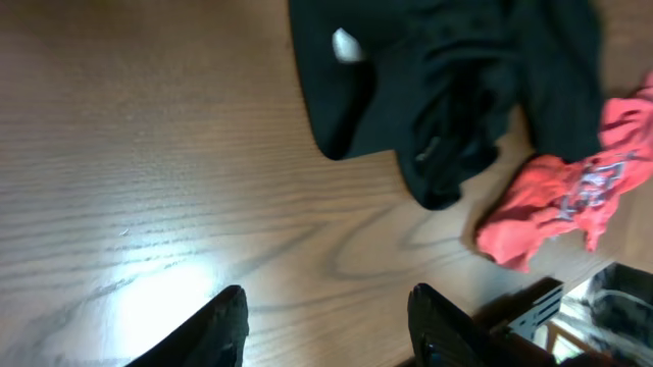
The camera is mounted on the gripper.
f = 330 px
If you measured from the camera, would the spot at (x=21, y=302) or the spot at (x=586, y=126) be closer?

the spot at (x=21, y=302)

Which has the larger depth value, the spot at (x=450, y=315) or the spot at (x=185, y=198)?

the spot at (x=185, y=198)

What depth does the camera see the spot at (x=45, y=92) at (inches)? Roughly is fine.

~7 inches

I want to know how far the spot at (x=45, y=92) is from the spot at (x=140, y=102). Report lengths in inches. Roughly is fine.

~2 inches

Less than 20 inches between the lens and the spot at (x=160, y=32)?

yes

